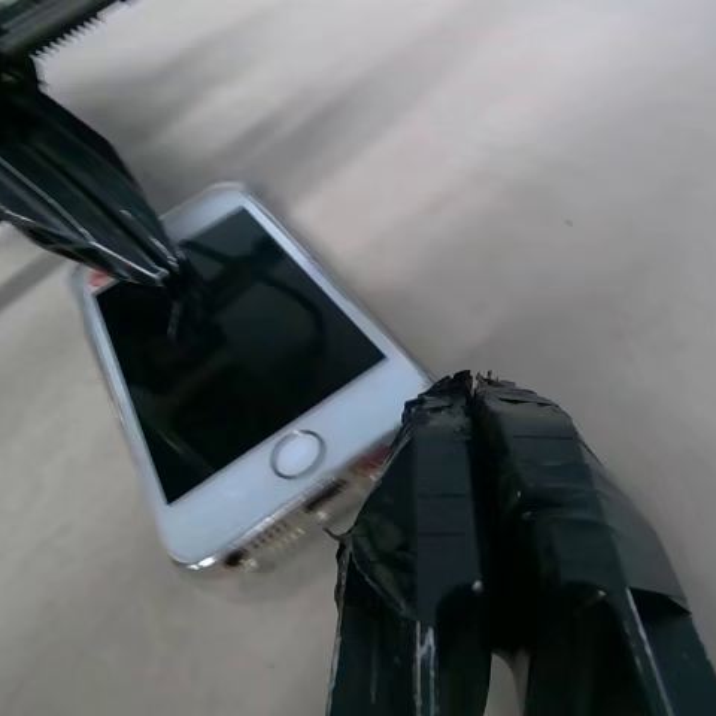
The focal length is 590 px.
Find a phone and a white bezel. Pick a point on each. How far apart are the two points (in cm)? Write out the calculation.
Phone: pixel (309, 413), depth ≈ 11.8 cm
White bezel: pixel (214, 515), depth ≈ 11.0 cm
Offset in the image plane ≈ 2.5 cm
Depth offset = 11.8 - 11.0 = 0.8 cm
Straight-line distance = √(offset in the image plane² + depth offset²) = √(2.5² + 0.8²) = 2.6 cm
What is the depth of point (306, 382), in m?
0.124
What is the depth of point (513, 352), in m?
0.124
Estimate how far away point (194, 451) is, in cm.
12.0
